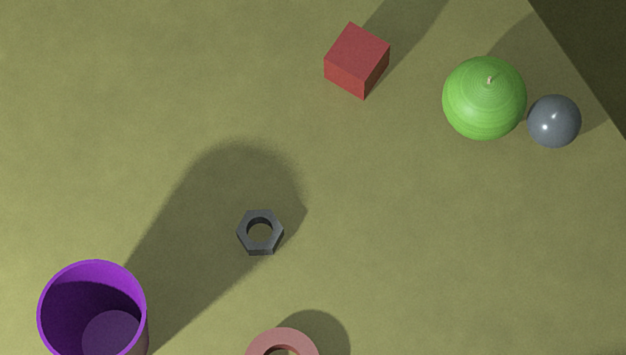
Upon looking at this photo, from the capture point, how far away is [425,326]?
1.012 meters

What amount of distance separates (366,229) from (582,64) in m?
0.854

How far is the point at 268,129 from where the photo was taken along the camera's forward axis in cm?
106.8

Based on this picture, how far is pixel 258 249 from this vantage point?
1.017 metres

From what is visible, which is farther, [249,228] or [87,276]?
[249,228]

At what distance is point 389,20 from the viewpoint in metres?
1.097

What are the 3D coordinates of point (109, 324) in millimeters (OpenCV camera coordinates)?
(-155, 112, 1014)

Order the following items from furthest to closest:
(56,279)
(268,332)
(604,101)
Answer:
(604,101) → (268,332) → (56,279)

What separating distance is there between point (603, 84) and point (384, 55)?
0.815 m

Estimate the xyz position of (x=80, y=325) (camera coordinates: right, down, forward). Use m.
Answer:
(-0.175, 0.112, 1.003)

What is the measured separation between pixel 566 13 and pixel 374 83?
82.7 centimetres

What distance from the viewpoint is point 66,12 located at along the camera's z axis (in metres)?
1.106

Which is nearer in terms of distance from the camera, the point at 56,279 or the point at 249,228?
the point at 56,279

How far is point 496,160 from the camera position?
1.055m

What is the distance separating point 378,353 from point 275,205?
14.1cm

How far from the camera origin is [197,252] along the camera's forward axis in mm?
1035

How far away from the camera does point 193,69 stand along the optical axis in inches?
42.76
